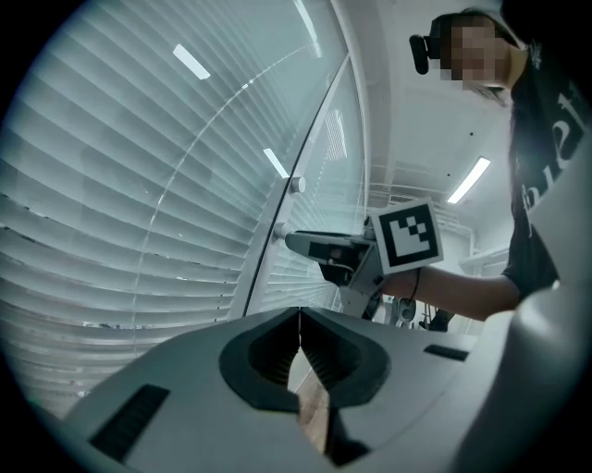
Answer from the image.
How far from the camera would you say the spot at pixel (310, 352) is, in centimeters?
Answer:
About 8.7 centimeters.
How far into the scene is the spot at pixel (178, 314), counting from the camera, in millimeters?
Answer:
About 104 millimeters.
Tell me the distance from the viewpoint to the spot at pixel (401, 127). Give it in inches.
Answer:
About 69.0 inches.
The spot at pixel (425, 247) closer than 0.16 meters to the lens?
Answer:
Yes.
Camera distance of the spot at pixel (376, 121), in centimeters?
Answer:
About 188.2 centimeters.
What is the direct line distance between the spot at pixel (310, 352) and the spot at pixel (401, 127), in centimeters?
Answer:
About 322.7 centimeters.
